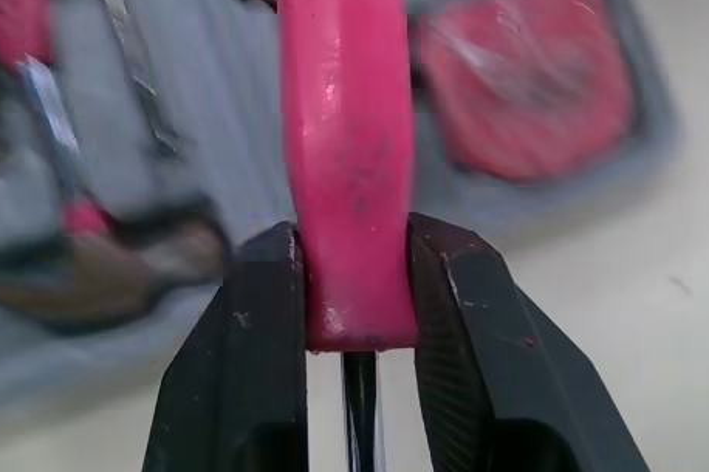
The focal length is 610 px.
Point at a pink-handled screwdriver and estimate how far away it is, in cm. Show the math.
Pixel: (336, 79)
Endpoints: (291, 191), (411, 185)
Size in pixels = √((411 - 291)² + (191 - 185)²) = 120 px
Real size ≈ 1.8 cm
Depth = focal length × real size / size in pixels = 610 × 1.8 / 120 = 9.2 cm
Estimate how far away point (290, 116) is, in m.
0.093
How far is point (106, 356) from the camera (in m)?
0.171
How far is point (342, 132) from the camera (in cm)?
8.9
